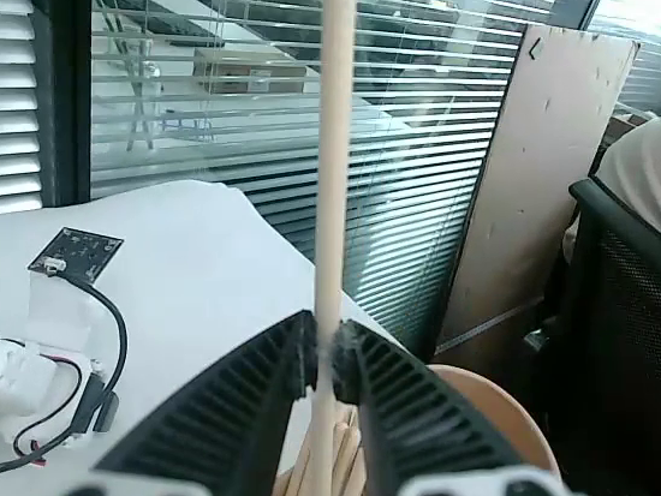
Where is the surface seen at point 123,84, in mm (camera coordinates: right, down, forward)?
(-244, -193, 648)

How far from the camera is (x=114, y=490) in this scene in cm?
7.7

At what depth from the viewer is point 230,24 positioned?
0.689 meters

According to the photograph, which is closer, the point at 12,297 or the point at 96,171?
the point at 12,297

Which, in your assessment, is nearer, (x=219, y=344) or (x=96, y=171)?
(x=219, y=344)

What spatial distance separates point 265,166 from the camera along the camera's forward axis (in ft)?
2.748

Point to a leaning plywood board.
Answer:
[542, 180]

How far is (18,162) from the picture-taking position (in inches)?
23.56

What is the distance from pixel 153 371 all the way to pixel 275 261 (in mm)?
195

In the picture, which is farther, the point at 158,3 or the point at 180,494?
the point at 158,3

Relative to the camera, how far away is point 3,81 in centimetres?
55.3

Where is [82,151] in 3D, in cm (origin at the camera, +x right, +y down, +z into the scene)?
(-27.5, -10.7, 61.3)

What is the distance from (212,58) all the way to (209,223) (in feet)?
0.745

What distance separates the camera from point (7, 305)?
1.533 feet

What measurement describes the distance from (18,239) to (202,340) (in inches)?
9.00

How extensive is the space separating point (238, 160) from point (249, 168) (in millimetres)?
25

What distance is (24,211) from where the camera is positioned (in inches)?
23.04

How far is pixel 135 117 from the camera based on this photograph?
0.675 metres
